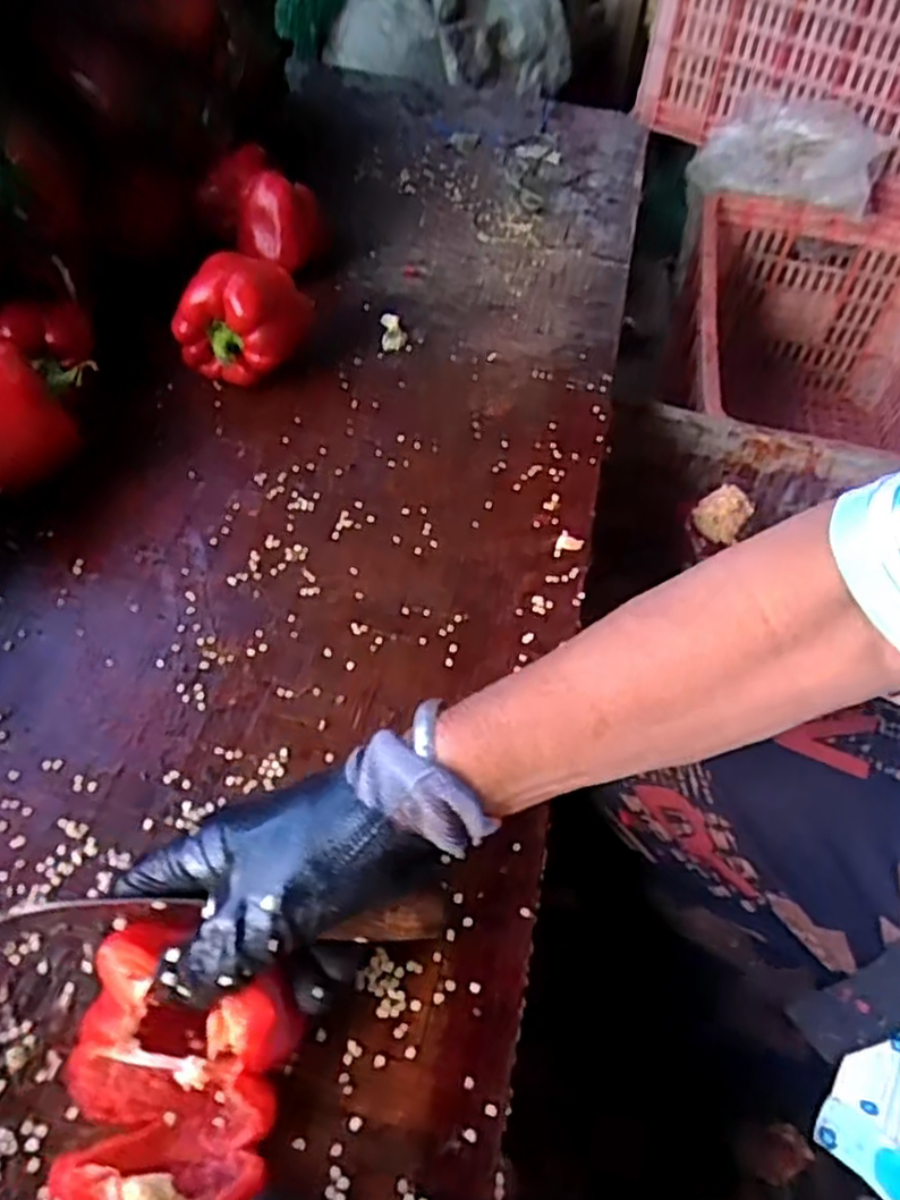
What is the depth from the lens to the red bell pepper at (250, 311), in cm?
62.9
